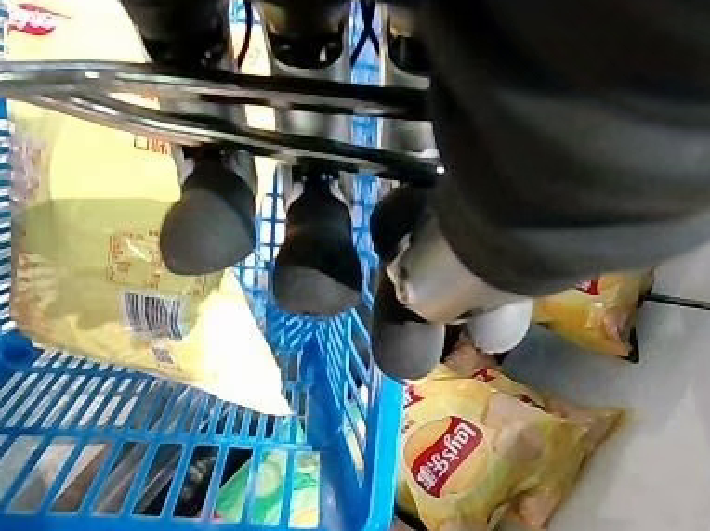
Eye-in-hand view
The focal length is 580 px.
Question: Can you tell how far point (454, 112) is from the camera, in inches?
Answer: 2.7in

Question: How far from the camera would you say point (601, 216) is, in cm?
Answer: 6.7cm

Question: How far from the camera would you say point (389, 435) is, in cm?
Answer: 21.8cm

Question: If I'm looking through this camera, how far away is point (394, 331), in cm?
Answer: 12.8cm

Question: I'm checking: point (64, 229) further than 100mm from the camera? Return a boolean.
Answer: true

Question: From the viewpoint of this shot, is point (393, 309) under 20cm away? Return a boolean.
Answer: true

